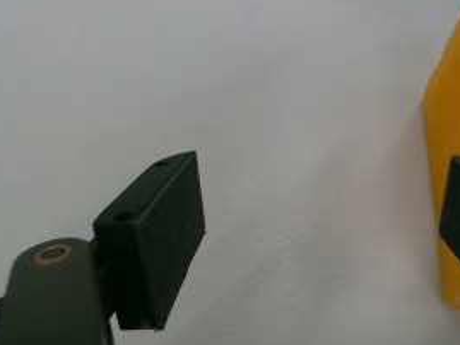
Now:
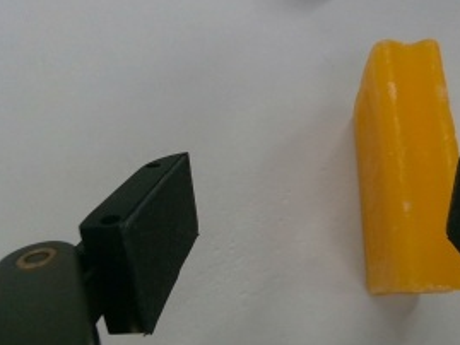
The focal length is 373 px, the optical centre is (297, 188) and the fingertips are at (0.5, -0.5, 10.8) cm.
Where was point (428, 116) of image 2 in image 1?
out of view
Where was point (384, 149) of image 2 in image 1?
out of view
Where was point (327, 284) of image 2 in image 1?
[392, 290]
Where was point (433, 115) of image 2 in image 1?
out of view
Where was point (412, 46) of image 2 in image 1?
out of view
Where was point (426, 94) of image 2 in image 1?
out of view
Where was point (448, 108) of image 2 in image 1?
out of view
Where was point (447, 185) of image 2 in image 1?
out of view
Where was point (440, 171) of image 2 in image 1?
out of view
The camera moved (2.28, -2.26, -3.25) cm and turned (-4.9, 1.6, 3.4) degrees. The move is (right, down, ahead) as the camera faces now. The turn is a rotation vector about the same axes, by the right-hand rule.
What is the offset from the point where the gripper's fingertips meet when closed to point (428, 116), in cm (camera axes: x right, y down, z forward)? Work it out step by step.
Match in image 1: out of view, so can't triangulate
Depth by eye ~ 15.0 cm
Right of the camera = (x - centre x) * depth / focal length = (428 - 297) * 15.0 / 373 = 5.3 cm
Down from the camera = (y - centre y) * depth / focal length = (116 - 188) * 15.0 / 373 = -2.9 cm
From the fingertips = (right, down, depth) - fingertips = (5.3, -2.9, 15.0) - (0.5, -0.5, 10.8) = (4.8, -2.4, 4.2) cm
Between the fingers? no
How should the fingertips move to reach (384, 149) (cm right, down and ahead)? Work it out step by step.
Match in image 1: out of view, so can't triangulate
Depth by eye ~ 15.2 cm
Right of the camera = (x - centre x) * depth / focal length = (384 - 297) * 15.2 / 373 = 3.5 cm
Down from the camera = (y - centre y) * depth / focal length = (149 - 188) * 15.2 / 373 = -1.6 cm
From the fingertips = (right, down, depth) - fingertips = (3.5, -1.6, 15.2) - (0.5, -0.5, 10.8) = (3.0, -1.1, 4.4) cm
Between the fingers? no
